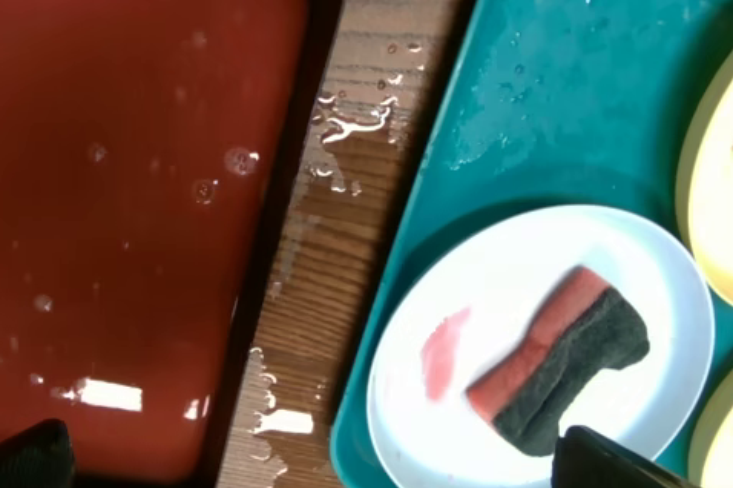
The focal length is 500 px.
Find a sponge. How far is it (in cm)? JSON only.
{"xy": [586, 332], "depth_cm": 24.0}
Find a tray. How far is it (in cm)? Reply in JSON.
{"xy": [583, 72], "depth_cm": 22.3}
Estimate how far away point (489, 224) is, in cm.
24.1
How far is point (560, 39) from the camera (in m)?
0.217
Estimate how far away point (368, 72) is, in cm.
21.5
